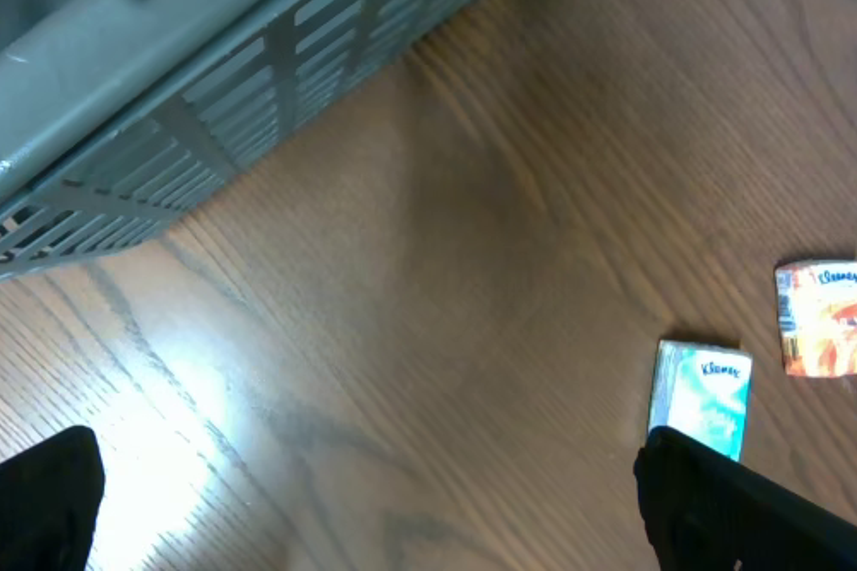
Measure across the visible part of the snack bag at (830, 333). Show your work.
True size ≈ 7.3 cm
Opposite edges: (823, 263), (835, 375)
Apparent size = √((835 - 823)² + (375 - 263)²) = 113 px
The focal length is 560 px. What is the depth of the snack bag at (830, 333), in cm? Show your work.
Depth = focal length × true size / apparent size = 560 × 7.3 / 113 = 36.2 cm
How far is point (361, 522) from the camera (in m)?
0.353
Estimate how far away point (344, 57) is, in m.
0.225
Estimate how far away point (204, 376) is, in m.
0.345
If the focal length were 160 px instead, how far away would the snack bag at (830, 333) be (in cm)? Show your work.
Depth = focal length × true size / apparent size = 160 × 7.3 / 113 = 10.3 cm
